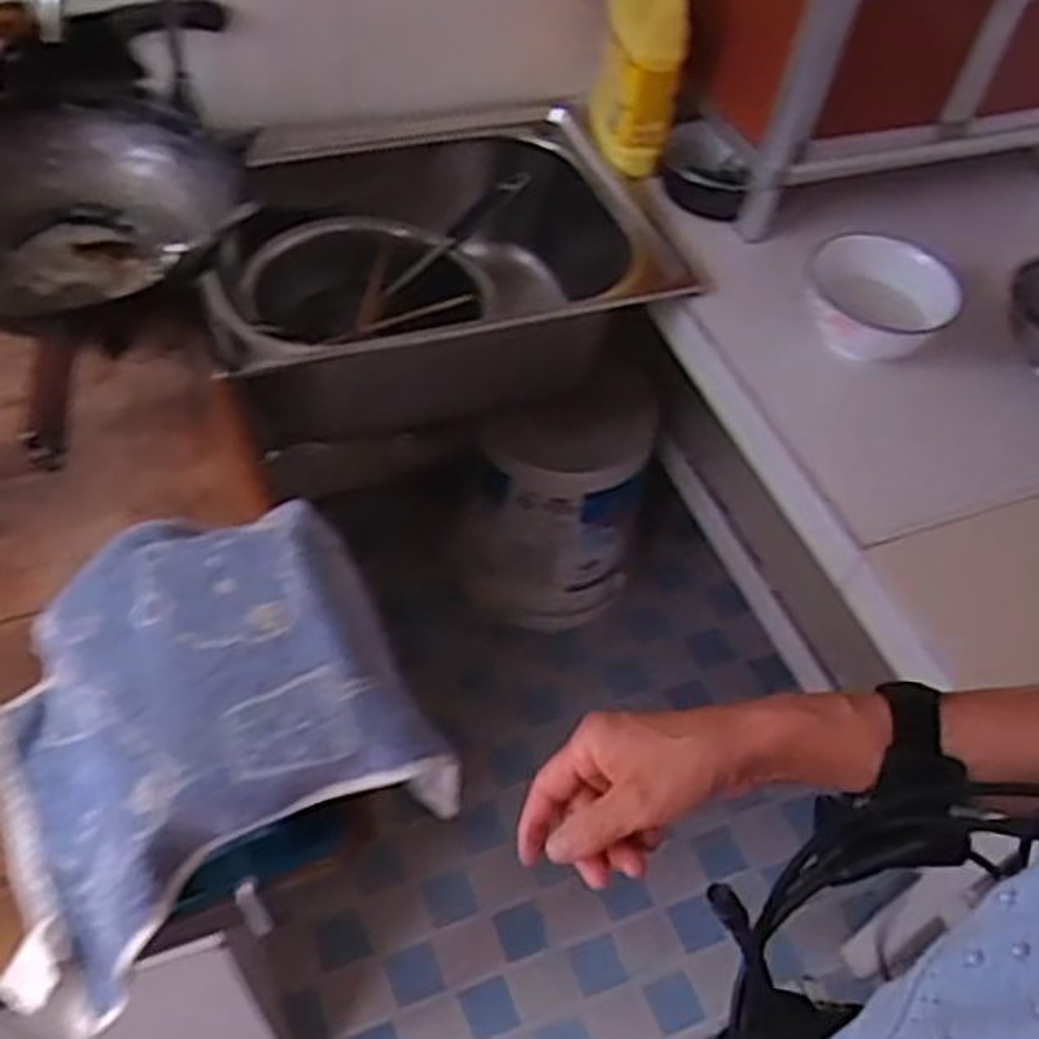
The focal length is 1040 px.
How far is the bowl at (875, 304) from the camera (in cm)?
109.1
